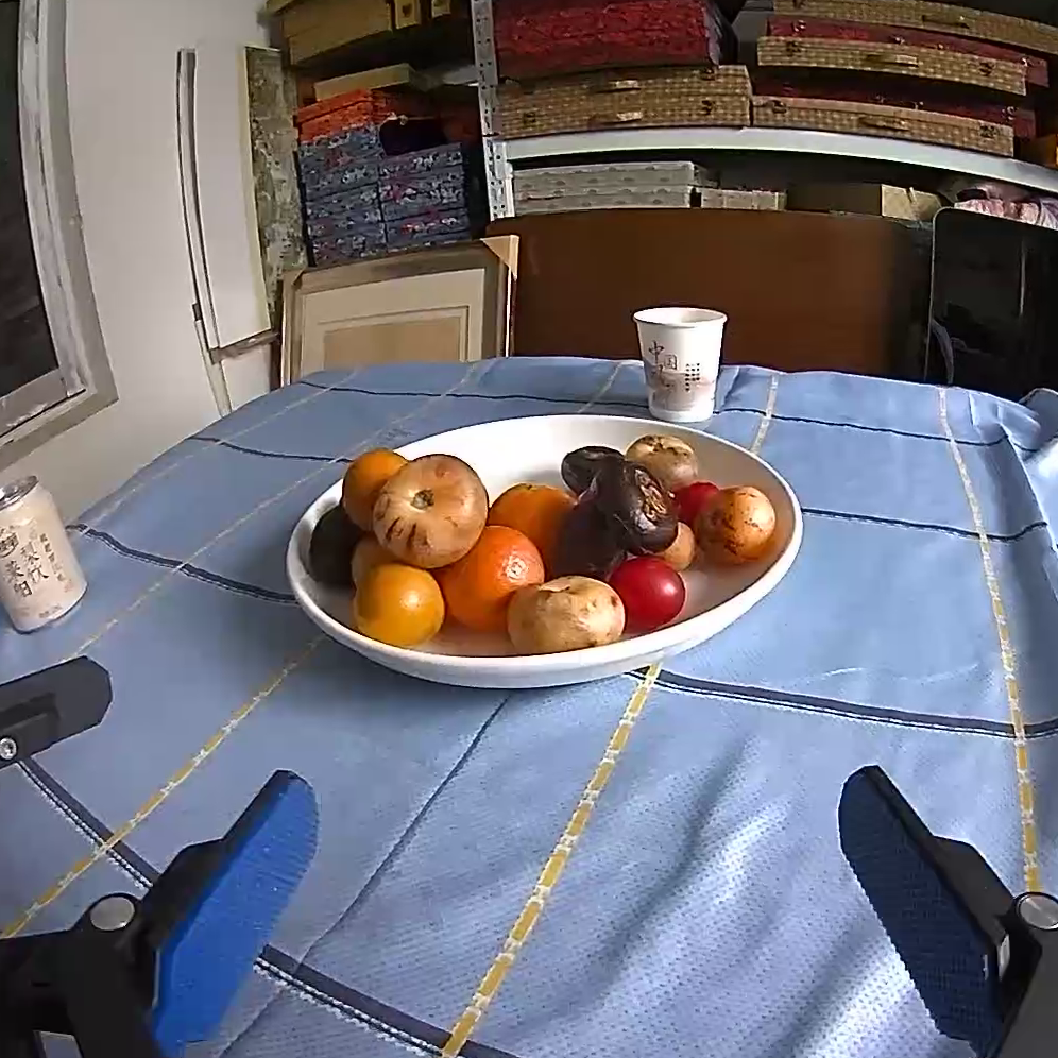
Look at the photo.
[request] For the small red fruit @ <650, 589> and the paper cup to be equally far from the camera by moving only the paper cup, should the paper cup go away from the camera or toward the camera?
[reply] Toward the camera.
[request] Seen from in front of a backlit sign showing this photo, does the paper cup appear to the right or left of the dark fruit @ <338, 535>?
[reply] Right.
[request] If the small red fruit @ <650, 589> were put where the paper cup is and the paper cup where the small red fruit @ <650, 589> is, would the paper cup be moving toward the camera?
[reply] Yes.
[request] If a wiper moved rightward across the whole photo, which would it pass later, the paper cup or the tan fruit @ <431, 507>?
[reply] The paper cup.
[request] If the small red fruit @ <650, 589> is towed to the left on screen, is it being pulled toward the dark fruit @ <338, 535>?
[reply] Yes.
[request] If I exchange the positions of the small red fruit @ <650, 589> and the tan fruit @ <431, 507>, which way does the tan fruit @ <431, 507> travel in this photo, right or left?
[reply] Right.
